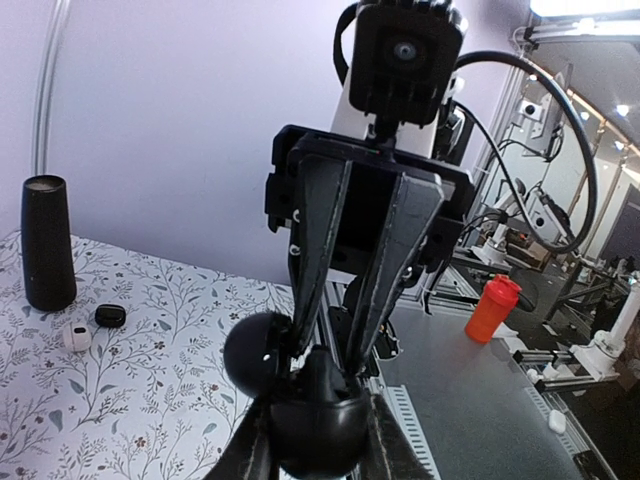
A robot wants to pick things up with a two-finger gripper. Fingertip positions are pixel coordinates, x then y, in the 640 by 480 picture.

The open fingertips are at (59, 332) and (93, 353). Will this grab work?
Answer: Yes

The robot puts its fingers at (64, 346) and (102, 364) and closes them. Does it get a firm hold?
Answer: No

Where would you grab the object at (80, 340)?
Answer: [[58, 343], [98, 338]]

